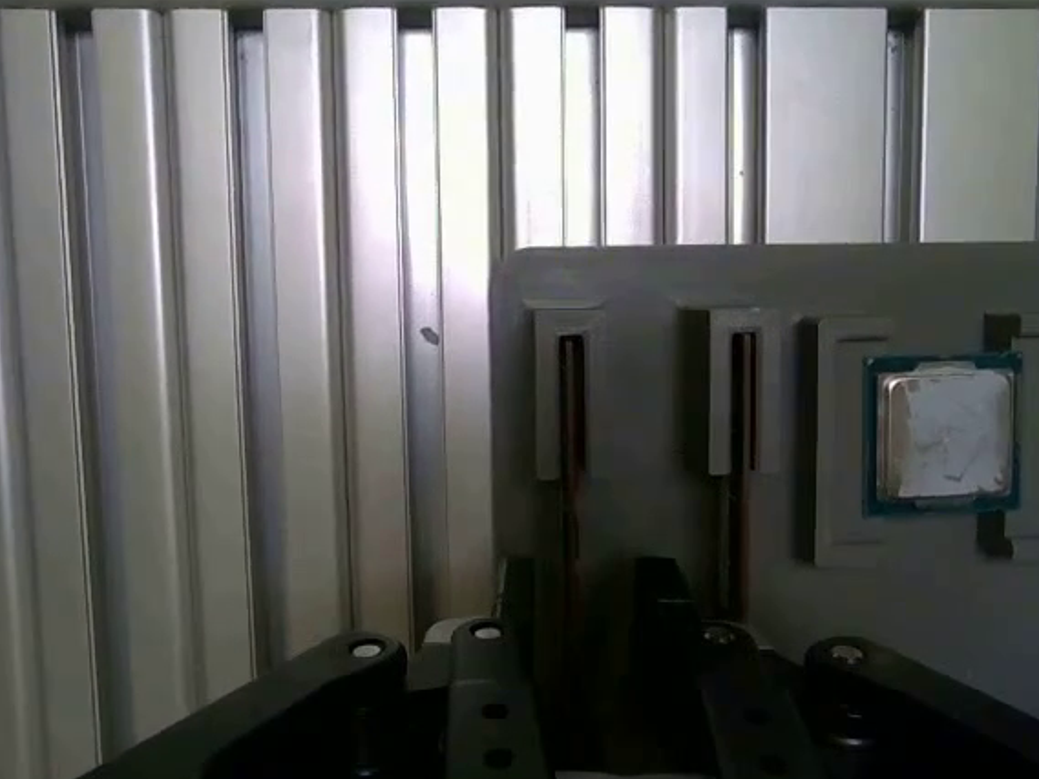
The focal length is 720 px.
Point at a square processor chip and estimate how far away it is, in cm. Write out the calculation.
Pixel: (937, 413)
Endpoints: (864, 433), (1016, 433)
Size in pixels = 1016 - 864 = 152 px
True size ≈ 3.5 cm
Depth = focal length · true size / size in pixels = 720 · 3.5 / 152 = 16.6 cm
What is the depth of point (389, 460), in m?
0.18
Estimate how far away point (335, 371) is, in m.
0.18
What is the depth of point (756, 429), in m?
0.16
